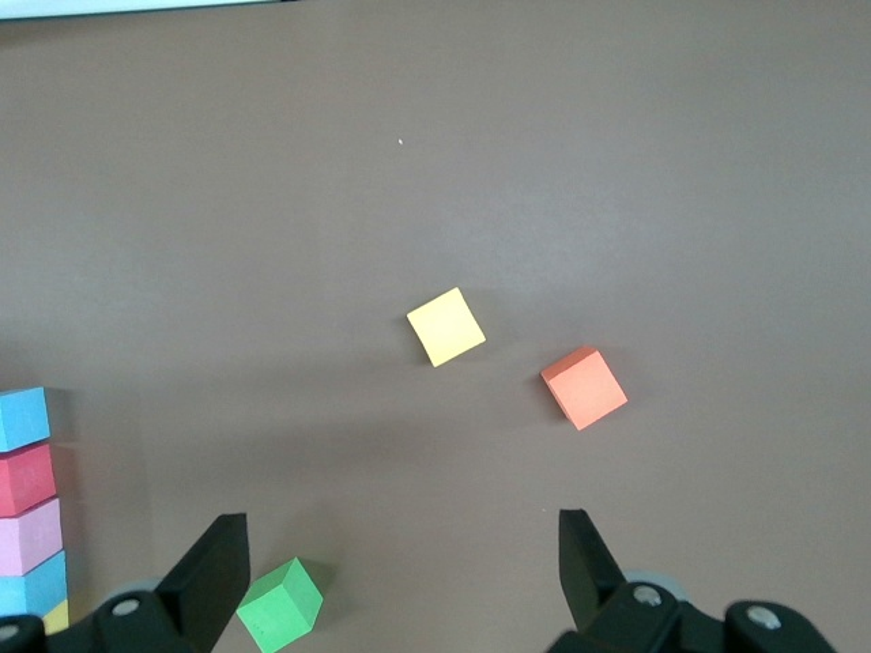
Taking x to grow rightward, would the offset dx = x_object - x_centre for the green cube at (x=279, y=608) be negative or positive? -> negative
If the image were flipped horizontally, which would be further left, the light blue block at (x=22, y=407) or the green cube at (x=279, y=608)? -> the green cube
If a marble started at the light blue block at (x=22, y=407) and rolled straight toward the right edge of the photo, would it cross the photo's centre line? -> yes
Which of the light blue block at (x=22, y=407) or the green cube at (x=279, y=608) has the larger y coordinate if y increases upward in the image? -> the light blue block
